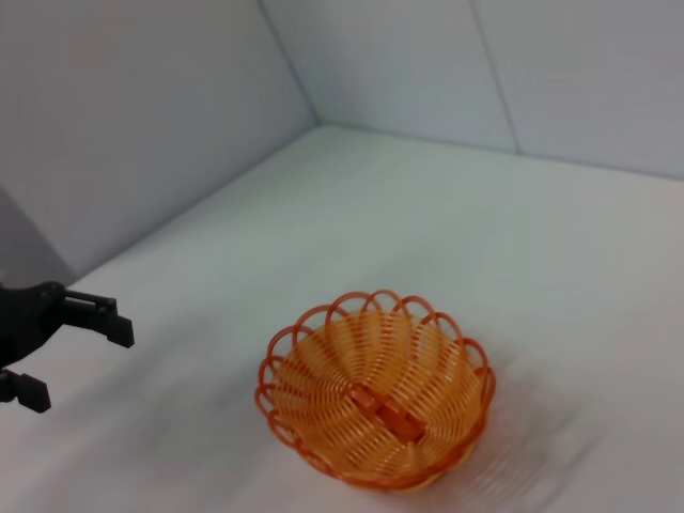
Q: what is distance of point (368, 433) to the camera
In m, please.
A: 0.399 meters
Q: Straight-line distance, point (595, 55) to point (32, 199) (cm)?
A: 65.6 centimeters
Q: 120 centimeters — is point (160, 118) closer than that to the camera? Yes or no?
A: yes
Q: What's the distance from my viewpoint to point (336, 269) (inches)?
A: 23.3 inches
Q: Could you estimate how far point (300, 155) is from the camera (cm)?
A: 89.7 centimeters
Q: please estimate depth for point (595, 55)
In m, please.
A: 0.487 meters
